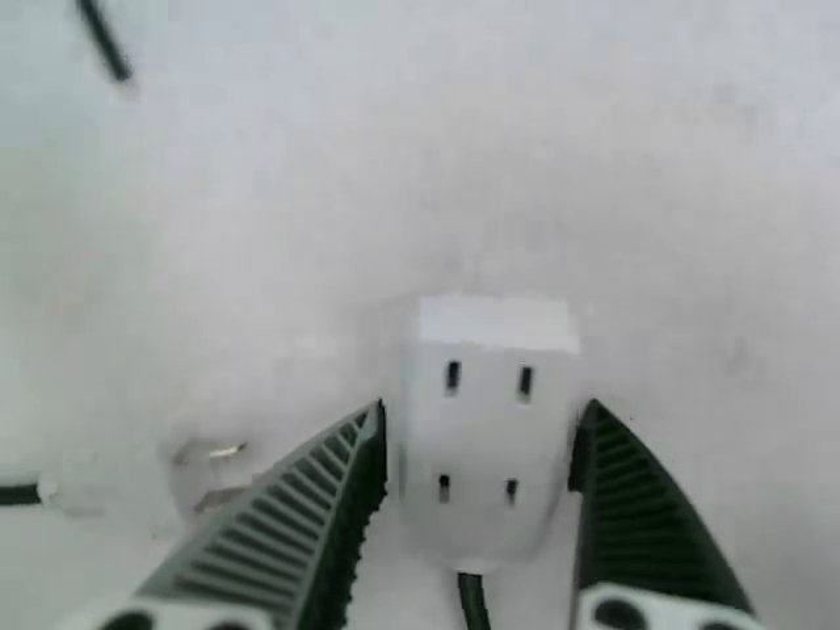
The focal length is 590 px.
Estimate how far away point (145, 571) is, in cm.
14.6
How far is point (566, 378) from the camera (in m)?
0.098
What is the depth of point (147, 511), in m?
0.127
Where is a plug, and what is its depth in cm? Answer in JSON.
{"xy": [482, 425], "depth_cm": 10.2}
